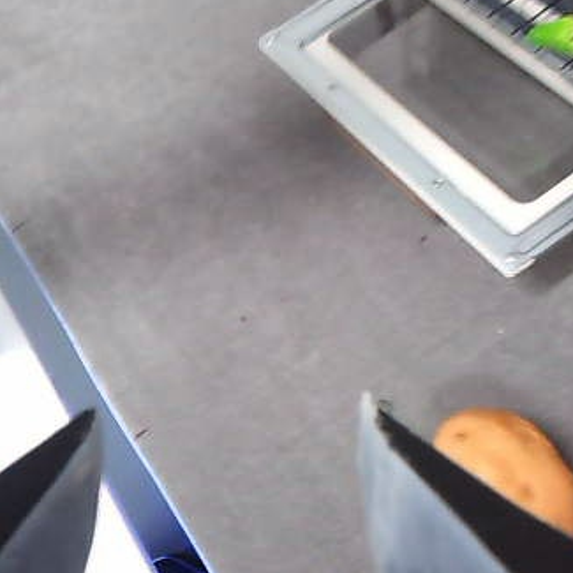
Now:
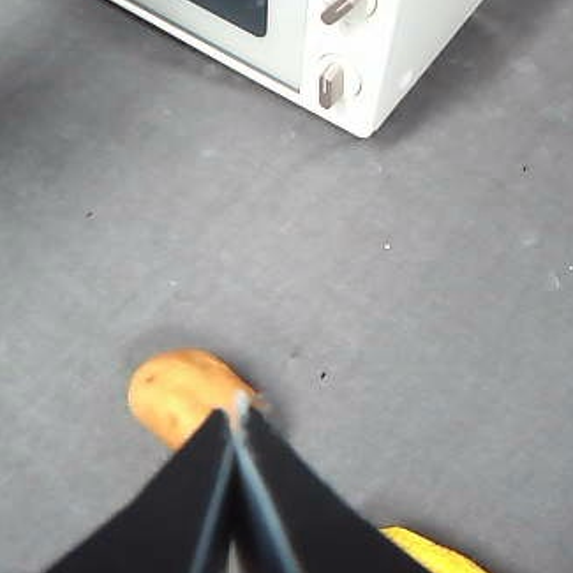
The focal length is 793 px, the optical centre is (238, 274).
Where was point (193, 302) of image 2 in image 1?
[519, 356]
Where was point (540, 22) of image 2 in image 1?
out of view
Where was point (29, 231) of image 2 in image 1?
[360, 246]
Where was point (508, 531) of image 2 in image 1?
out of view
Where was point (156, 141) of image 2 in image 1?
[509, 172]
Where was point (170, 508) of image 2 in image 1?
on the gripper
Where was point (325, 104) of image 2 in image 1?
out of view
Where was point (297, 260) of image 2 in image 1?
out of view
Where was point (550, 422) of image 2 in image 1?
out of view
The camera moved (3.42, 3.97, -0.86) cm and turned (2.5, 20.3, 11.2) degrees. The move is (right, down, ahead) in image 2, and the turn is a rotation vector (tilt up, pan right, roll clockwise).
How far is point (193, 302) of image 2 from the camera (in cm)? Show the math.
Match in image 1: (519, 356)
Lens distortion: small
Corrected for the turn = (519, 356) rotated by (-2.5, -20.3, -11.2) degrees = (242, 359)
Disparity in y = 359 - 302 = 57 px
Pixels from centre = 359 - 274 = 85 px
Depth = (focal length * move down - pixels from centre * move ahead) / disparity = (793 * 3.97 - 85 * (-0.86)) / 57 = (3148.21 - (-73.1)) / 57 = 3221.31 / 57 = 56.5 cm
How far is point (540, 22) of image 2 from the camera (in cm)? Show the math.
Match in image 1: out of view, so can't triangulate
Depth: about 70.0 cm
